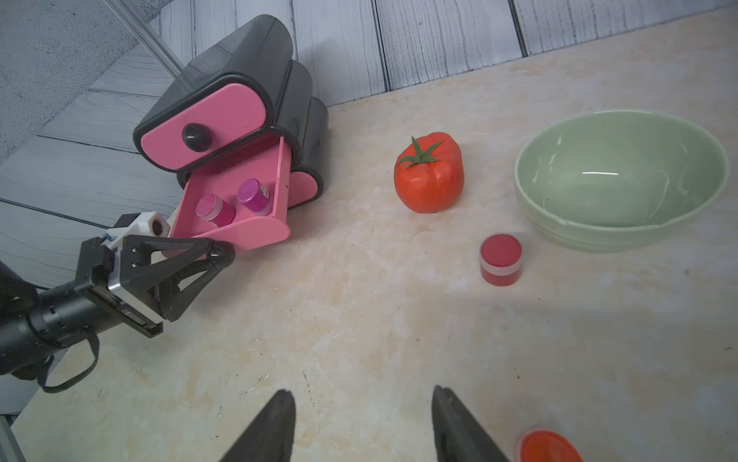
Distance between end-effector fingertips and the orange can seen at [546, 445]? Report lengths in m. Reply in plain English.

0.128 m from the fingertips.

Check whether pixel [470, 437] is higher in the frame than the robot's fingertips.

No.

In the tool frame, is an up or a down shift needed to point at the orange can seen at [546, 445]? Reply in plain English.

You'd move down.

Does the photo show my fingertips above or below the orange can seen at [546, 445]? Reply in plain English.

In the photo, the fingertips are above the orange can seen at [546, 445].

